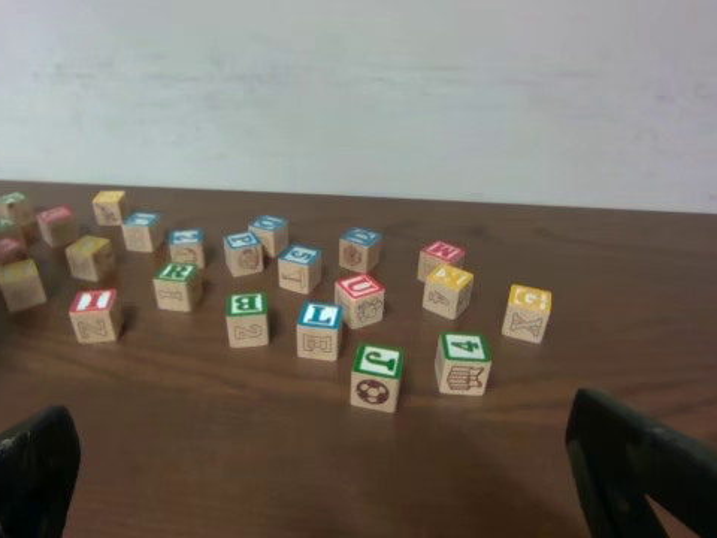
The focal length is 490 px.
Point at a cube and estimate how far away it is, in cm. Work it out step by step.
Position in the image: (380, 359)
Endpoints: (371, 408), (381, 346)
Size in pixels = √((381 - 371)² + (408 - 346)²) = 63 px
Physical size ≈ 4.1 cm
Depth = focal length · physical size / size in pixels = 490 · 4.1 / 63 = 31.9 cm
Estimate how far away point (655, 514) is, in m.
0.082
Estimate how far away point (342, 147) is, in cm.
59.5
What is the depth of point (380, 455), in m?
0.290
